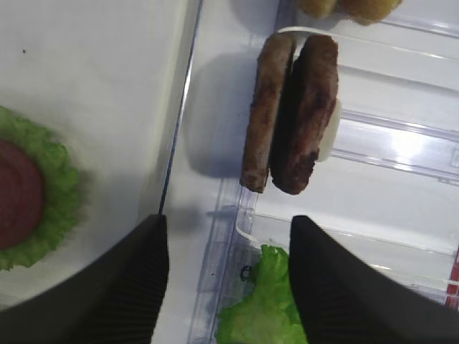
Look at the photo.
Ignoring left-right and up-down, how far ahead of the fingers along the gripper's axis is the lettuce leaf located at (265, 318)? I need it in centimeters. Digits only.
5.6
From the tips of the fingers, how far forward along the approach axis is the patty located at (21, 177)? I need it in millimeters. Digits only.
112
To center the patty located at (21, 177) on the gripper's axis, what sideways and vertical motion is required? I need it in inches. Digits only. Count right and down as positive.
-5.5, 1.1
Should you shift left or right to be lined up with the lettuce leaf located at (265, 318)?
right
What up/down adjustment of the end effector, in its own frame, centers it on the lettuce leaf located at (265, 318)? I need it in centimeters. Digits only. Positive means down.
9.6
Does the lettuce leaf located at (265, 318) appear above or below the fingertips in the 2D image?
below
